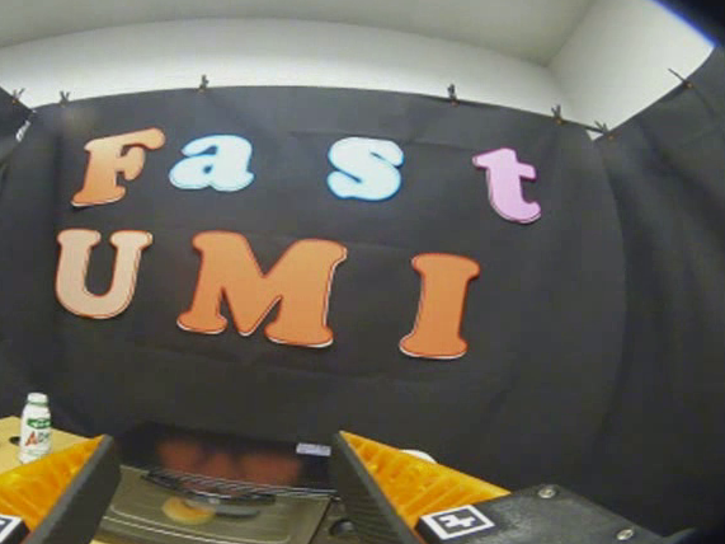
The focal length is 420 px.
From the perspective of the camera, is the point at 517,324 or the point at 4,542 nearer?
the point at 4,542

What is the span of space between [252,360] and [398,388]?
1.220ft

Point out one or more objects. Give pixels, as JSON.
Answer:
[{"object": "oven", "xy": [217, 516]}]

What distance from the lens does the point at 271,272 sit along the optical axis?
3.349 ft

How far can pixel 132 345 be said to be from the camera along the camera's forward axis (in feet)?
3.18

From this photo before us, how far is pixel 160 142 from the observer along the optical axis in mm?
1102

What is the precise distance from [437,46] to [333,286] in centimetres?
191.6

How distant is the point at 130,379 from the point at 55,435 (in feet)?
1.03

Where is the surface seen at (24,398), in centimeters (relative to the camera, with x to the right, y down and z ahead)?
(-103.0, 46.3, 92.7)

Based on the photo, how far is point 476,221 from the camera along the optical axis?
3.575ft

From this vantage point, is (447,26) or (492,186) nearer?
(492,186)

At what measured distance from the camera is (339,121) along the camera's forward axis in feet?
3.74

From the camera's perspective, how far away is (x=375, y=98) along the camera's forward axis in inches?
46.34

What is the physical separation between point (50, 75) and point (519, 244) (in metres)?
2.58

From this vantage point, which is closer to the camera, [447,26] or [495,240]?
[495,240]

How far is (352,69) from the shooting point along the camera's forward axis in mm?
1916

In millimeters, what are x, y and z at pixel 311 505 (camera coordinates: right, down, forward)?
(-41, 338, 453)

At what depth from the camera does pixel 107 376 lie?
0.95 metres
